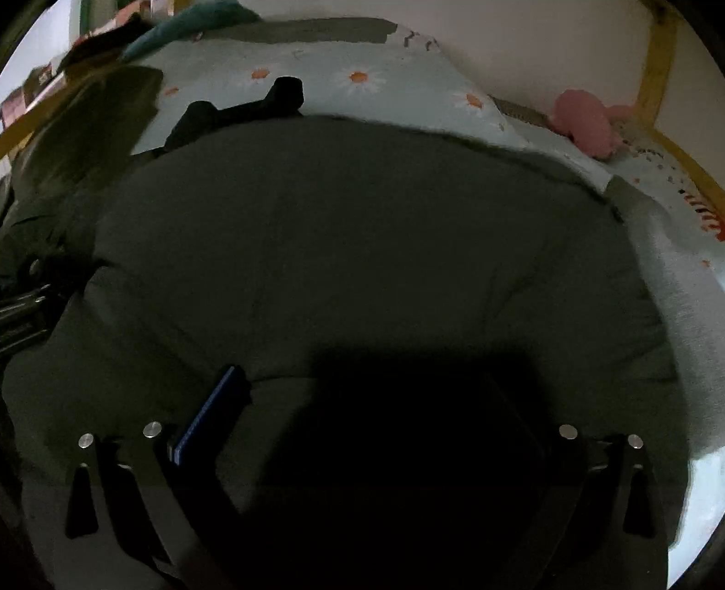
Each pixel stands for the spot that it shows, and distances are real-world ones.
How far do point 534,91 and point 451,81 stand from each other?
0.708 meters

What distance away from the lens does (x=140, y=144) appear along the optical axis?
0.837 ft

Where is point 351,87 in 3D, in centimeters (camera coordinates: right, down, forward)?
(-1.3, -26.1, 28.1)

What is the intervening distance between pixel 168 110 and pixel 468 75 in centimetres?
91.4

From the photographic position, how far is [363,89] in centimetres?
28.1

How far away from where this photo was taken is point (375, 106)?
0.902 feet

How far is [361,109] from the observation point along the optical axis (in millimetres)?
271

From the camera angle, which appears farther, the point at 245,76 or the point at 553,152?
the point at 553,152

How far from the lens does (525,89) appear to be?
2.174ft

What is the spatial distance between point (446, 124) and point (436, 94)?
5.9cm

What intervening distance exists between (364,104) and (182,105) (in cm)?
26.4

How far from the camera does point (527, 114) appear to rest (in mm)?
632

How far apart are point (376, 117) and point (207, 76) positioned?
306mm

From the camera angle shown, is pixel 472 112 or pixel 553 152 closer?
pixel 472 112

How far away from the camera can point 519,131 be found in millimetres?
461

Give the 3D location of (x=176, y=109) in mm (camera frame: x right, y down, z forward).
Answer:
(-268, -269, 269)

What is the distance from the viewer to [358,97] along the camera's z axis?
276 millimetres

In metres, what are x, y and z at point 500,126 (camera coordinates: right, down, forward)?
(0.195, -0.237, 0.308)

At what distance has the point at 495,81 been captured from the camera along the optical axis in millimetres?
678

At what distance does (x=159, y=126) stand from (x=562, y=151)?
756mm
